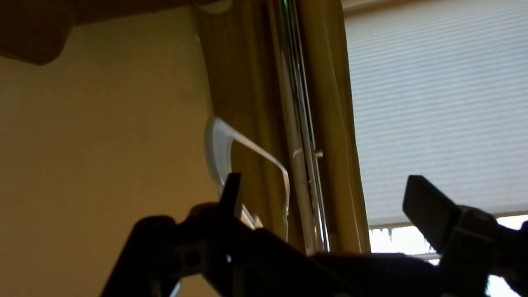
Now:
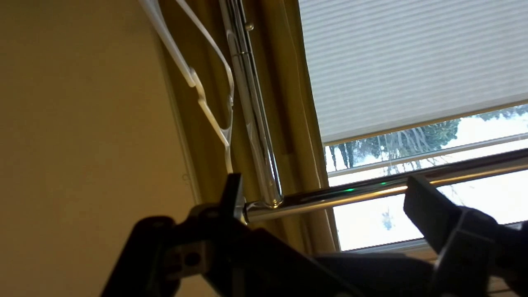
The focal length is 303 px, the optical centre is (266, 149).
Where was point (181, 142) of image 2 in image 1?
hidden
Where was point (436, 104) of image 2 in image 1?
[500, 197]
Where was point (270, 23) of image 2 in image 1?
[322, 103]
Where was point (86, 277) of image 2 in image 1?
out of view
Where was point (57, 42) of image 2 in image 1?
[122, 104]
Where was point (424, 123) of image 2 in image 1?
hidden
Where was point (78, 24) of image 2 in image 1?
[143, 89]
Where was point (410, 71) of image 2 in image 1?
[468, 159]
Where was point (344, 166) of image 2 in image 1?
hidden
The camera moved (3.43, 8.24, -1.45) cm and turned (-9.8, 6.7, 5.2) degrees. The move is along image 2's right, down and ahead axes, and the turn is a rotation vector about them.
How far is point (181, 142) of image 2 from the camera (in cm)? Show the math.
In image 1: hidden, so can't triangulate
Estimated depth: about 124.7 cm
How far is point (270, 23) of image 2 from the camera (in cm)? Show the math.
In image 1: (322, 103)
Lens distortion: small
Without the rotation = (322, 103) rotated by (9.8, -6.7, -5.2) degrees = (281, 46)
Parallax in y = 46 - 23 = 23 px
Pixels from centre = 46 - 149 = -103 px
Depth = (focal length * move down - pixels from centre * move ahead) / parallax = (303 * 8.24 - (-103) * (-1.45)) / 23 = (2496.72 - 149.35) / 23 = 2347.37 / 23 = 102.1 cm
